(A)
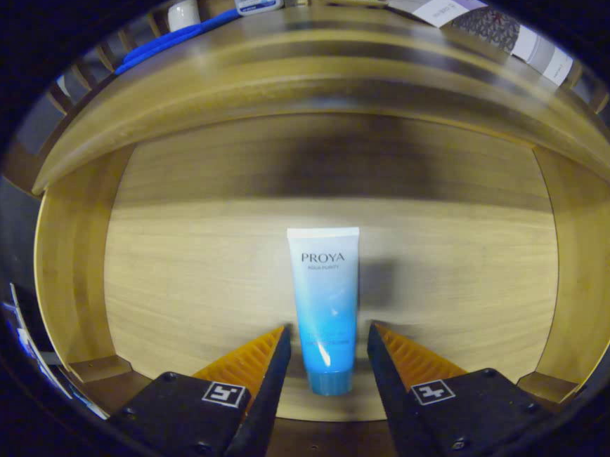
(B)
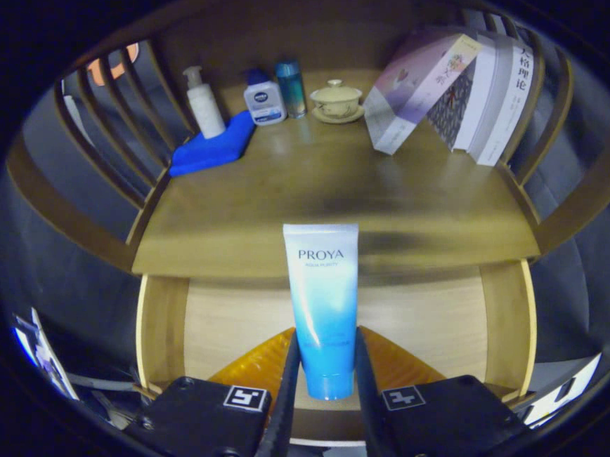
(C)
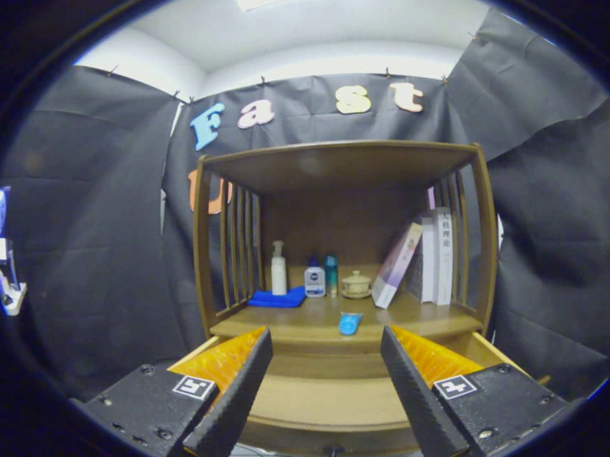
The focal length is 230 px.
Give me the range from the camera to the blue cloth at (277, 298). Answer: roughly 560 millimeters
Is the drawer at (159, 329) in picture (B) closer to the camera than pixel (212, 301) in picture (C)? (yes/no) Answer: yes
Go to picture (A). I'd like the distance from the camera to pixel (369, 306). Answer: roughly 135 millimeters
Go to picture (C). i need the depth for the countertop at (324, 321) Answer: roughly 433 millimeters
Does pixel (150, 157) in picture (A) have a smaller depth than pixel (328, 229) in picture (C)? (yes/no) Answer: yes
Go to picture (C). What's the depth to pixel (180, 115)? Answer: roughly 1219 millimeters
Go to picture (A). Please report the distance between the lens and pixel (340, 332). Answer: roughly 109 millimeters
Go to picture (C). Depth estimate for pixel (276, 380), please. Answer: roughly 338 millimeters
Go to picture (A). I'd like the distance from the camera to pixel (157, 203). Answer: roughly 168 millimeters
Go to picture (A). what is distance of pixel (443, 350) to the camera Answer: roughly 121 millimeters
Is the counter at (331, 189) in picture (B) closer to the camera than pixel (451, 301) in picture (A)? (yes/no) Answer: no
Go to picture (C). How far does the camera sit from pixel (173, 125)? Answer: roughly 1190 millimeters
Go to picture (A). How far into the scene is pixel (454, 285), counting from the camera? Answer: roughly 127 millimeters
